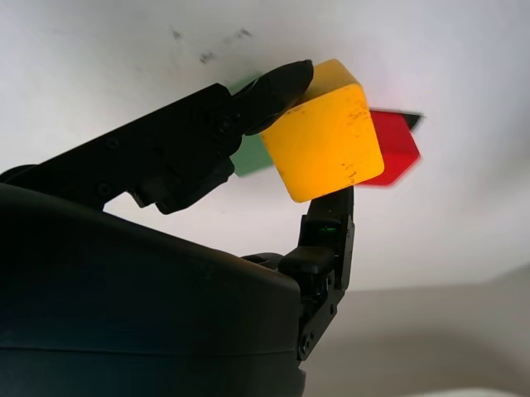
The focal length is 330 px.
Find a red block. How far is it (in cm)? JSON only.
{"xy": [400, 152], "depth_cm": 25.8}
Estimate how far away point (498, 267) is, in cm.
81.1
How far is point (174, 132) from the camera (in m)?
0.083
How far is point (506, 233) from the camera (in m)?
0.597
